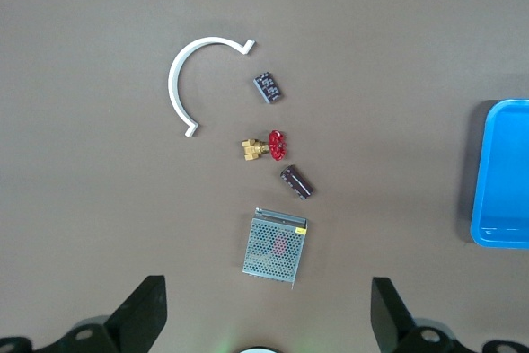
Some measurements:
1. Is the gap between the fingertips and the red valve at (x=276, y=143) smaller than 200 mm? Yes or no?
No.
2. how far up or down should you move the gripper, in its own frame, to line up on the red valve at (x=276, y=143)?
61 mm up.
